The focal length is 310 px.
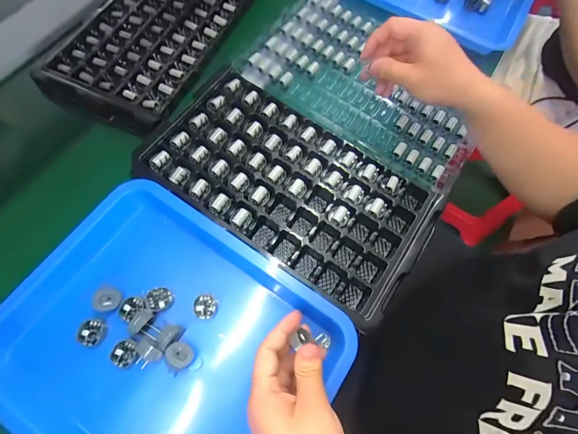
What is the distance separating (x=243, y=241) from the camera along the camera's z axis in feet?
1.180

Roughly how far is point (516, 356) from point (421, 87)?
29.0 centimetres

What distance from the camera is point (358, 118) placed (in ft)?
1.494

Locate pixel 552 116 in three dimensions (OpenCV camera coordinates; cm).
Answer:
(56.5, -21.6, 66.7)

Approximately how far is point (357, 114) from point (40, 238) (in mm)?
1161

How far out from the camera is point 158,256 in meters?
0.426

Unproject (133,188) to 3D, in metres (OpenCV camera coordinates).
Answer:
(-0.184, -0.034, 0.369)

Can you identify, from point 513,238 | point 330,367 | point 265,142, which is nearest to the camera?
point 330,367

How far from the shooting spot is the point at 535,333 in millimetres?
241

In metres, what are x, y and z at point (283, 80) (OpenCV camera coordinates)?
(-0.008, -0.205, 0.467)

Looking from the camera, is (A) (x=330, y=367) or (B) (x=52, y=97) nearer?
(A) (x=330, y=367)

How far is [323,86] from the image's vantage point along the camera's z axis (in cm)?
47.3

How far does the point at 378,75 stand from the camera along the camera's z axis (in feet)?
1.271

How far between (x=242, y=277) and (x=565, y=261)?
1.045 ft

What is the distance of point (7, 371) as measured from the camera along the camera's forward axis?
0.310 meters

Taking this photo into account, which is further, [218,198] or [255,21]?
[255,21]

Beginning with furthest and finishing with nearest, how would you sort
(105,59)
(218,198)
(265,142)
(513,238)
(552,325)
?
(513,238) > (105,59) > (265,142) > (218,198) > (552,325)

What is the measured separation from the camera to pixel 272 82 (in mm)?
469

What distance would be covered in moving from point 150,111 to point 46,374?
0.338 metres

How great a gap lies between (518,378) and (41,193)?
1.355m

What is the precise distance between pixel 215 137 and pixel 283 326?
0.848 ft

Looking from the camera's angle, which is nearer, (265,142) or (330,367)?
(330,367)

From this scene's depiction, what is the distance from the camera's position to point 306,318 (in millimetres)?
358
